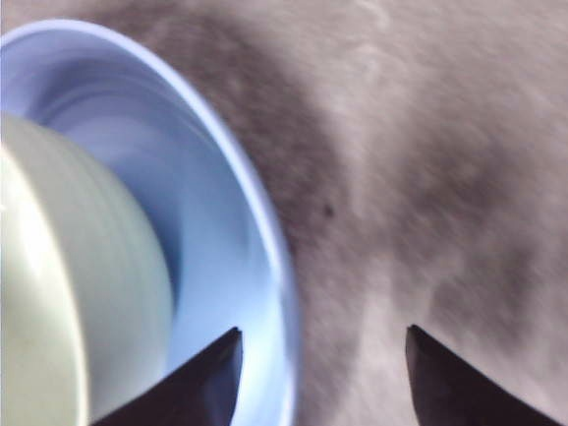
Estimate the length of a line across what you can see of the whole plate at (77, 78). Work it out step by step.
True span ~ 14.2 cm
Edge pixels: (57, 19), (293, 414)
Span in the image = sqrt((293 - 57)**2 + (414 - 19)**2) = 460 px
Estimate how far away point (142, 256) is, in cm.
13.1
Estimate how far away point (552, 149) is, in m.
0.109
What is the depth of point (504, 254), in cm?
11.7
